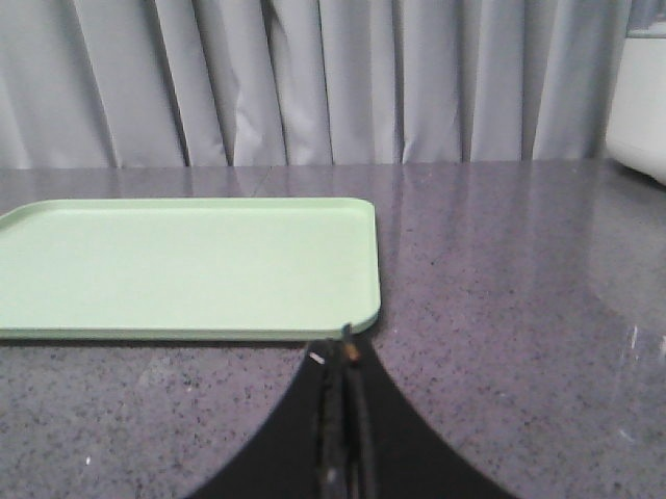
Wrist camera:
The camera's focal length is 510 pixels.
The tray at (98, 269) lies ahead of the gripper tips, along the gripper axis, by 28 cm.
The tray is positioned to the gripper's left.
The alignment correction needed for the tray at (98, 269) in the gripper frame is 19 cm left and 10 cm down.
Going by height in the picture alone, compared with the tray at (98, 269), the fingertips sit lower.
